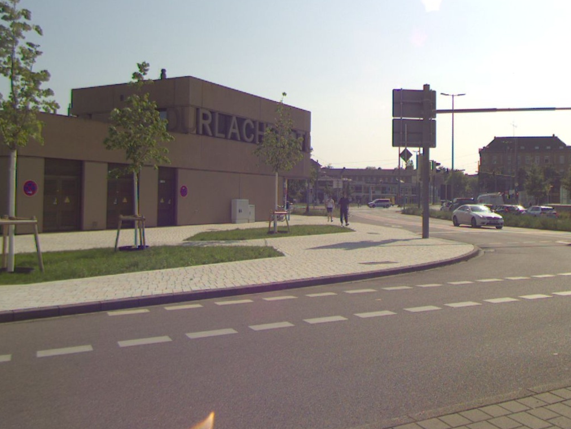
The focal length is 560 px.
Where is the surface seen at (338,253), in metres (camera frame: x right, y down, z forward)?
(1.39, 0.96, 14.36)

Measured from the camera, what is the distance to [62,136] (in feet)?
76.8

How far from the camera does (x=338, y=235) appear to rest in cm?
2087

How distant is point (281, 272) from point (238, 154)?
23678 millimetres

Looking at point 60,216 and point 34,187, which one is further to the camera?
point 60,216

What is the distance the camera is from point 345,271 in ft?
34.6

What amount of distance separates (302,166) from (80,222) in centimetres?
1867

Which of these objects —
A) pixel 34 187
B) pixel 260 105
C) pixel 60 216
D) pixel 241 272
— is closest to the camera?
pixel 241 272

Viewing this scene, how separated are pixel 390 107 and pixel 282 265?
1336cm

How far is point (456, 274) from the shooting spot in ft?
33.8

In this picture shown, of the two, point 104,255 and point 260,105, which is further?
point 260,105

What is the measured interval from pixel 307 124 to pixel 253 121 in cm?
665

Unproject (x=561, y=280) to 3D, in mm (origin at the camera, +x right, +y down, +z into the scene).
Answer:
(4723, 1099, 9168)

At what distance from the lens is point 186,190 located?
97.4 ft

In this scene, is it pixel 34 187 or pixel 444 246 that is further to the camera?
pixel 34 187

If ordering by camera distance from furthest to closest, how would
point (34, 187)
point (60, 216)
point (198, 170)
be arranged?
1. point (198, 170)
2. point (60, 216)
3. point (34, 187)

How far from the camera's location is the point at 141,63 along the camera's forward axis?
689 inches

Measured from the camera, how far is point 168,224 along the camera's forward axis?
26783 mm

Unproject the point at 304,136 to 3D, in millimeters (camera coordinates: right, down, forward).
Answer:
(1423, -5396, 39937)

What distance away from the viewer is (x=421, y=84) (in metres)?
22.6

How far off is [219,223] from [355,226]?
710 centimetres

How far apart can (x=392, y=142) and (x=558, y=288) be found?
15.1 meters

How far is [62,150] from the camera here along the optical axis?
23.5 meters
